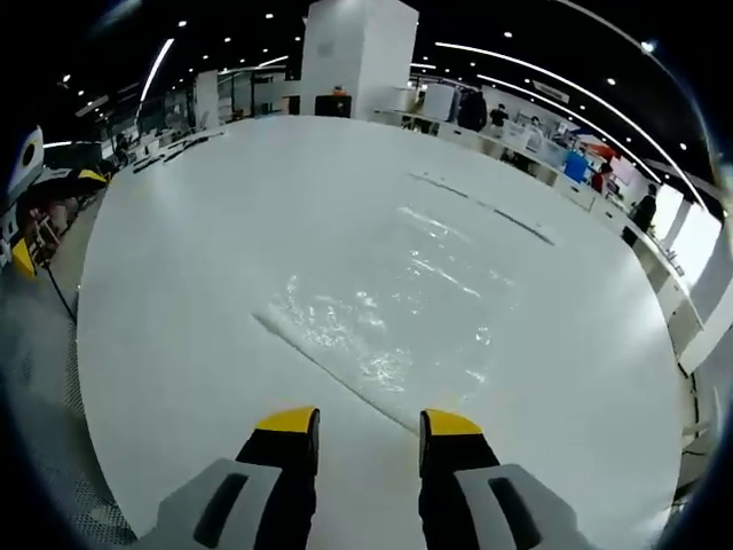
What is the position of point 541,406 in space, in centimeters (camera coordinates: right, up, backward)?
(13.1, -8.4, -13.3)

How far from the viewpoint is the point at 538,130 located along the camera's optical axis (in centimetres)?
327.4

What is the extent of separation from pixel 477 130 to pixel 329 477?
2.529 metres

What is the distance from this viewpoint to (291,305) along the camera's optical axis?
18.0 cm

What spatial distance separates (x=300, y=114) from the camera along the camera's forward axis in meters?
2.399

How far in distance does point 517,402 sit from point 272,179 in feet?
1.451

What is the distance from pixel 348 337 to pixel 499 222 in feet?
1.007

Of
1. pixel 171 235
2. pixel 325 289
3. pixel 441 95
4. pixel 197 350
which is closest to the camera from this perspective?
pixel 197 350

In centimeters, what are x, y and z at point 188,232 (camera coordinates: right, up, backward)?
(-22.9, 8.1, -23.9)

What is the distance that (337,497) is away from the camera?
93 millimetres

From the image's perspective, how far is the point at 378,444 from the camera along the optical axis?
0.118 m

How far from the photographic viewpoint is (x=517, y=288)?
0.727 feet

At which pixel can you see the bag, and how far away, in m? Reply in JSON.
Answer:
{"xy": [378, 315], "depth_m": 0.181}

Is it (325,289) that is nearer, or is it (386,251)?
(325,289)

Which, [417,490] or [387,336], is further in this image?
[387,336]

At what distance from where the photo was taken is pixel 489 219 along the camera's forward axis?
32.5cm

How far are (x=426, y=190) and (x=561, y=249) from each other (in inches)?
10.21

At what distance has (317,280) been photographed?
0.201m
